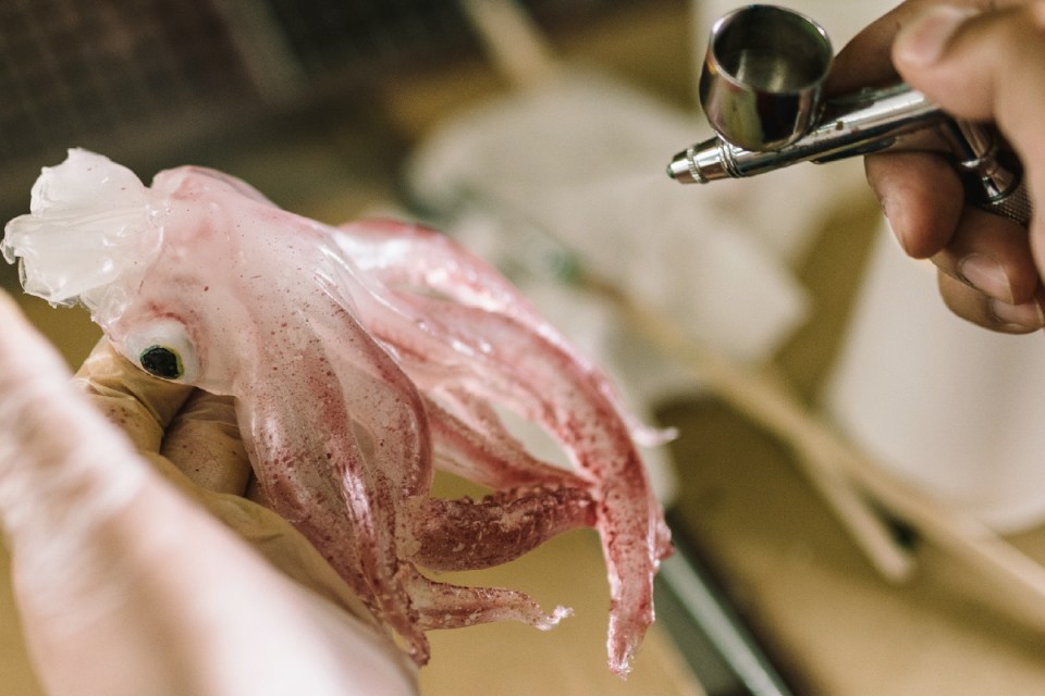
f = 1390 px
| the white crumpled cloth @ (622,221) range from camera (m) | 0.635 |
